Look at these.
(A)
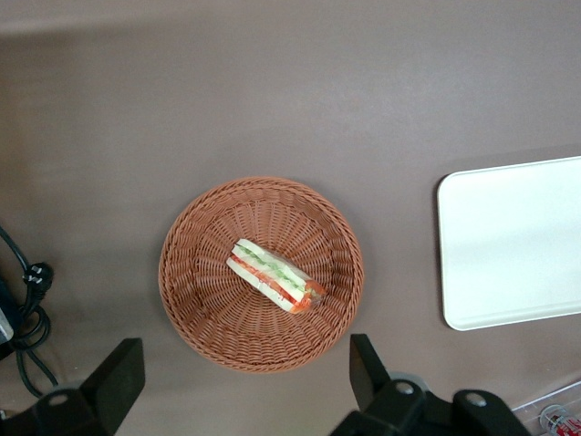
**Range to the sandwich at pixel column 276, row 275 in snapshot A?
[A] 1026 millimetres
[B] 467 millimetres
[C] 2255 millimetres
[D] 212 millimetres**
B

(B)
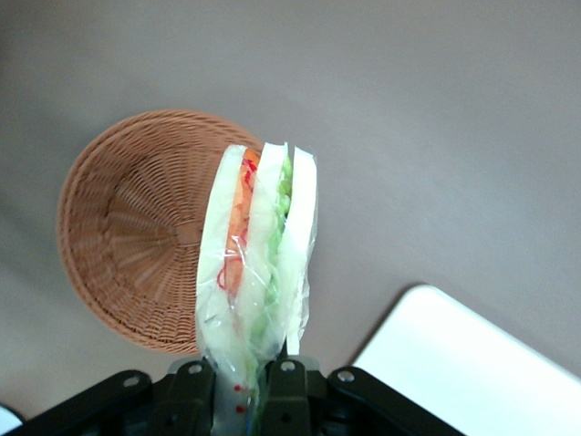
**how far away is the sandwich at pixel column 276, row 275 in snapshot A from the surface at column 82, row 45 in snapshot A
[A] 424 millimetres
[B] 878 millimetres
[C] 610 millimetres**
A

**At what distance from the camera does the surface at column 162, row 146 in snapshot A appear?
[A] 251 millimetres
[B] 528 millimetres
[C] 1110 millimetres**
B

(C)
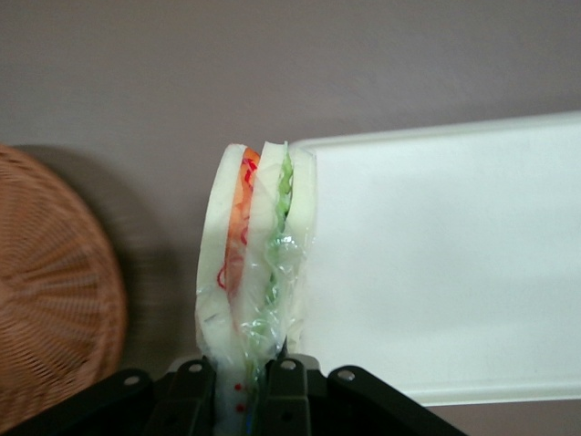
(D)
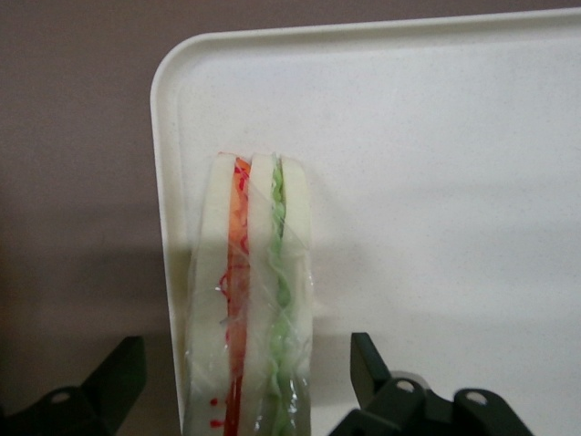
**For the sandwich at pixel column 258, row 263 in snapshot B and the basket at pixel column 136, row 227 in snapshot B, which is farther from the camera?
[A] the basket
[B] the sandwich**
A

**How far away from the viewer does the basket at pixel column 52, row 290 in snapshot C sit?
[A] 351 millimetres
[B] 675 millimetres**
A

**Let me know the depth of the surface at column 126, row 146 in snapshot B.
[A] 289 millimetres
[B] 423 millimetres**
B

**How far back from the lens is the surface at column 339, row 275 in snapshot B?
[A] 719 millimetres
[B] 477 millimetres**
B

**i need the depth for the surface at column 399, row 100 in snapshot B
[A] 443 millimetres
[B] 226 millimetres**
A

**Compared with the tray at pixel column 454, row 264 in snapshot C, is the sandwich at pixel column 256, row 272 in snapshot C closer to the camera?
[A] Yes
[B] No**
A

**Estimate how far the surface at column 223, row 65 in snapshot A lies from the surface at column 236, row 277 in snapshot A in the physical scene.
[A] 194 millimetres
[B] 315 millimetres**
B

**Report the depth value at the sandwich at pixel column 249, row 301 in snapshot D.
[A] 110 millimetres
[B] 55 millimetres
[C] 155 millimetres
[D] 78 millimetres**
C

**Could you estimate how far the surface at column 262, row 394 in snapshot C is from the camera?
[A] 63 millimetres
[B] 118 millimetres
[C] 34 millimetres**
B

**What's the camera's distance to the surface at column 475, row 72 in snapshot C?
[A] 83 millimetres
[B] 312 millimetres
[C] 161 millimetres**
B

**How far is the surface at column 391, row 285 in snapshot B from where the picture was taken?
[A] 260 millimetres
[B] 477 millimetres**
B

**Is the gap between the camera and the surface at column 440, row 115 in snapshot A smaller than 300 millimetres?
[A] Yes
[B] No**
B

